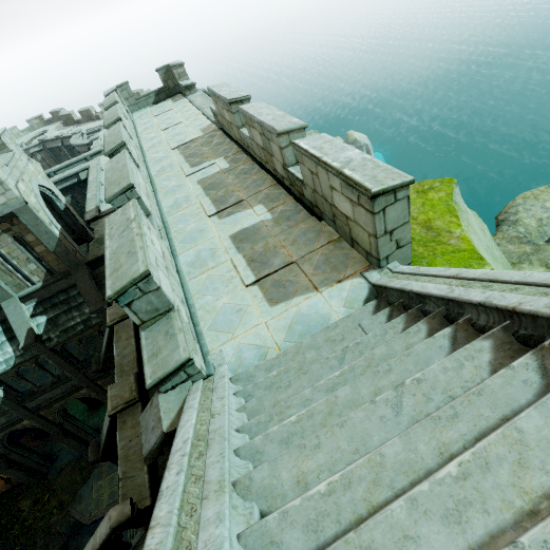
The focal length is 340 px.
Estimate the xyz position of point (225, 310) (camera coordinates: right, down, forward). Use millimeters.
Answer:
(-767, 544, 5277)

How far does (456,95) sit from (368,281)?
86596 mm

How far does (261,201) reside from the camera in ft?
23.8

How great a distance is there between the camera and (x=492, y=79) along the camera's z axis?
7319 centimetres

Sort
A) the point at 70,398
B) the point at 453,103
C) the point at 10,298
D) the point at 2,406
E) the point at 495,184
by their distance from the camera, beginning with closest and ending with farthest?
the point at 10,298, the point at 2,406, the point at 70,398, the point at 495,184, the point at 453,103

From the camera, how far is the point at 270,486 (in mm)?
2220

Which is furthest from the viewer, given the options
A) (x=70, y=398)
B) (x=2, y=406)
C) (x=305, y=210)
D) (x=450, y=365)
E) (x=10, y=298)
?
(x=70, y=398)

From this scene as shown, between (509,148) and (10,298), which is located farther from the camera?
(509,148)

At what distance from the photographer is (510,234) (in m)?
10.3

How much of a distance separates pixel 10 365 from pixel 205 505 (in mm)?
18238

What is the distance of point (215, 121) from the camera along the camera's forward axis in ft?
38.7

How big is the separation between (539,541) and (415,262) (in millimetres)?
4465

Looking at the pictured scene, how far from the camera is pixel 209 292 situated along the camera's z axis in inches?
224

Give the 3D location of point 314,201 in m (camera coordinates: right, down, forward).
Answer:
(0.71, -1.36, 6.08)

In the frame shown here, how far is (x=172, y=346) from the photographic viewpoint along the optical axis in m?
4.33

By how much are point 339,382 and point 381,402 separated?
708 mm

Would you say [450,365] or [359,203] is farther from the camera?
[359,203]

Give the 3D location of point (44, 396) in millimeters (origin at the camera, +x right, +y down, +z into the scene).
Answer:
(-11818, 6190, 17727)

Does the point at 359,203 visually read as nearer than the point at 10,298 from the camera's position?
Yes

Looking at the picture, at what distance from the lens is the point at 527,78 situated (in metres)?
69.9

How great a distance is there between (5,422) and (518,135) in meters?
64.3

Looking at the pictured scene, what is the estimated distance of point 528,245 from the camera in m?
9.64

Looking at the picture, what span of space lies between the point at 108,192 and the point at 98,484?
20149mm
